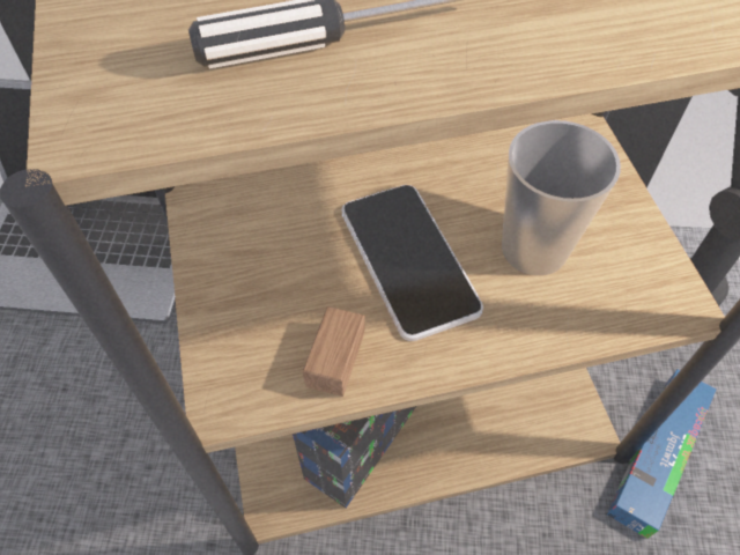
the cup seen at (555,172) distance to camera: 58.2 cm
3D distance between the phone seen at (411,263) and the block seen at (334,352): 11.8 cm
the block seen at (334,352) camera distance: 52.7 cm
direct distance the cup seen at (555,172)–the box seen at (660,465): 40.0 cm
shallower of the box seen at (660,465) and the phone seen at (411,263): the phone
